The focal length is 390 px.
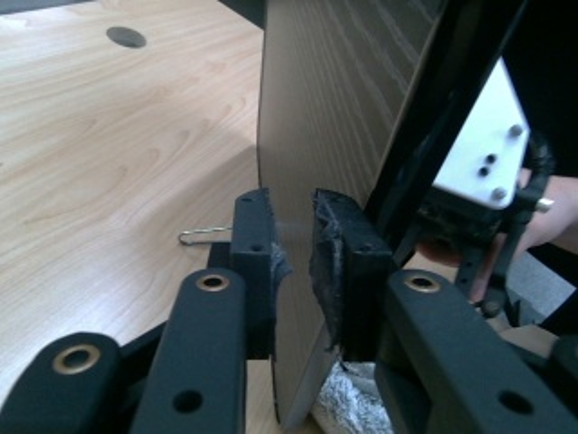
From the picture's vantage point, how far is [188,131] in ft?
1.337

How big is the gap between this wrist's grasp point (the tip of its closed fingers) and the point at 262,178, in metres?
0.259

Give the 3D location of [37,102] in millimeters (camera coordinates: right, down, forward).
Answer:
(-236, -108, 345)

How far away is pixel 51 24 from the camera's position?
1.415 ft

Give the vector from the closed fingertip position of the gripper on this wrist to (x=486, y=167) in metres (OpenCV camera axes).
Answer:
(0.096, -0.026, 0.087)

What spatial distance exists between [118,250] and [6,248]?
73mm

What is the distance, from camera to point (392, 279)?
77 mm

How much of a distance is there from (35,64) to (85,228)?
217 mm

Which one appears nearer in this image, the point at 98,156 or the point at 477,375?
the point at 477,375

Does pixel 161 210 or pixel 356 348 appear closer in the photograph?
pixel 356 348

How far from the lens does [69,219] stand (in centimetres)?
28.3

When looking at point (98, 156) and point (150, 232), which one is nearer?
point (150, 232)

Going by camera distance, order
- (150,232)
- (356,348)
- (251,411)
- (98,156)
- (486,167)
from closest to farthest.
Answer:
(356,348), (486,167), (251,411), (150,232), (98,156)

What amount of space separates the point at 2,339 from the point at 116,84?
29.1cm

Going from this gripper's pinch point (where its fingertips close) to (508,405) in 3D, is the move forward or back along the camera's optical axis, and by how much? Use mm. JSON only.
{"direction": "back", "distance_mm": 59}

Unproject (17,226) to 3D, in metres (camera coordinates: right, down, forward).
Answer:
(-0.193, 0.007, 0.261)

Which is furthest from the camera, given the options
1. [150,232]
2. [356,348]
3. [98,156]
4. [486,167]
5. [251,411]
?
[98,156]

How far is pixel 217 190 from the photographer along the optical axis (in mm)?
369

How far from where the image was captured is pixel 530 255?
4.892 feet

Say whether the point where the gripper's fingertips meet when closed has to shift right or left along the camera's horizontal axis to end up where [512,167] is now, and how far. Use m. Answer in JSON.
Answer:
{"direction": "right", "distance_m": 0.106}

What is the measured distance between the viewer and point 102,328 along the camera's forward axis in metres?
0.244

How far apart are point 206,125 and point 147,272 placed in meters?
0.201

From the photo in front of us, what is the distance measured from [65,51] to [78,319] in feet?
1.052

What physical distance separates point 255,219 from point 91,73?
401 millimetres

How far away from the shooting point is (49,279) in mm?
249

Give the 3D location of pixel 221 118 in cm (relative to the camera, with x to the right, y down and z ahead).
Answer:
(-7.8, -11.3, 44.6)

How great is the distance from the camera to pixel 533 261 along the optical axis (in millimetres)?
1488
